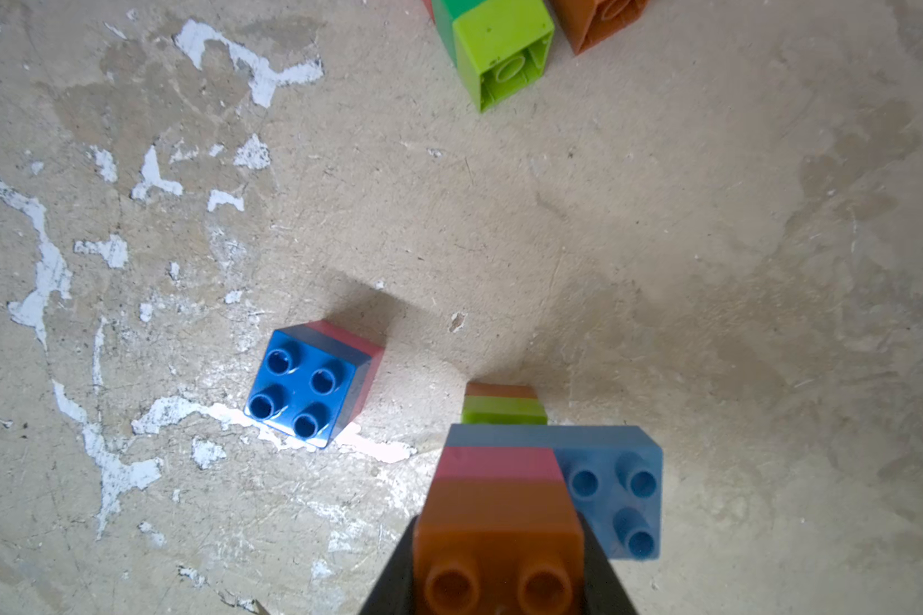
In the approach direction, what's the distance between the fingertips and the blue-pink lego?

4.7 cm

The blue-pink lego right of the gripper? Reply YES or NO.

NO

